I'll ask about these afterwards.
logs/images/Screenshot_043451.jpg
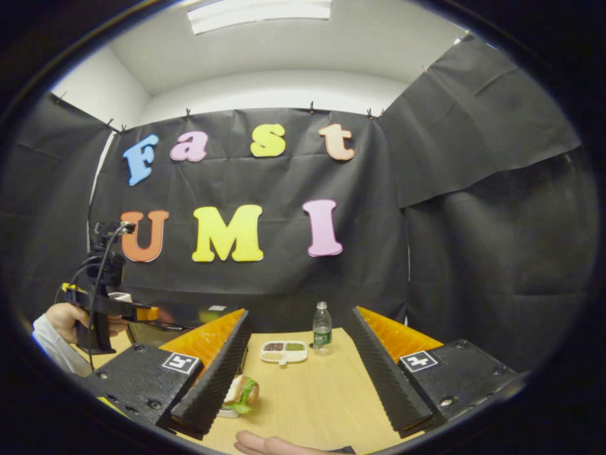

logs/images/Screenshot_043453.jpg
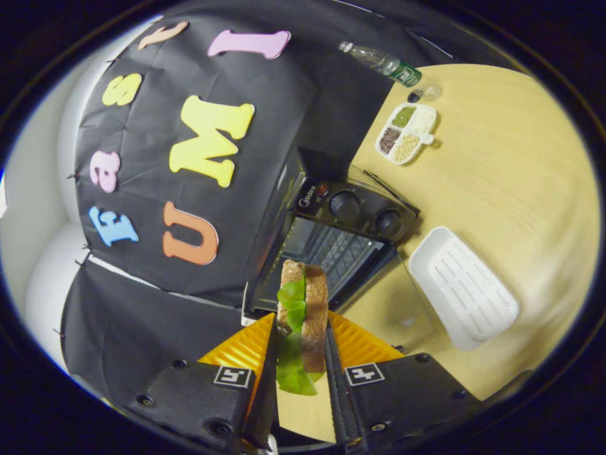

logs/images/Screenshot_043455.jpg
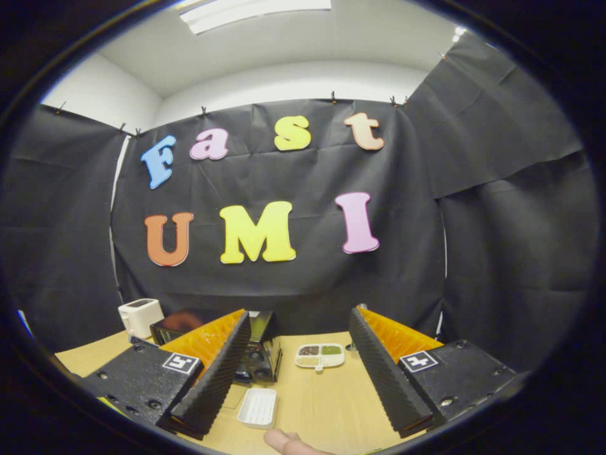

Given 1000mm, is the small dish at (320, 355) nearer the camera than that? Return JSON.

{"answer": true}

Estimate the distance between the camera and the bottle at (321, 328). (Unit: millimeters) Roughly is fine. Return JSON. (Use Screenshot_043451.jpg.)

{"answer_mm": 586}

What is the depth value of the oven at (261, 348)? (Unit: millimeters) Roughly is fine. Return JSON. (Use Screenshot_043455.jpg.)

{"answer_mm": 385}

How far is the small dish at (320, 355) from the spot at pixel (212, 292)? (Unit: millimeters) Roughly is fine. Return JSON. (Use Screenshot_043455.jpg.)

{"answer_mm": 587}

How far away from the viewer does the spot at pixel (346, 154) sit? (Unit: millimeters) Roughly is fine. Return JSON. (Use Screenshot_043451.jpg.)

{"answer_mm": 1051}

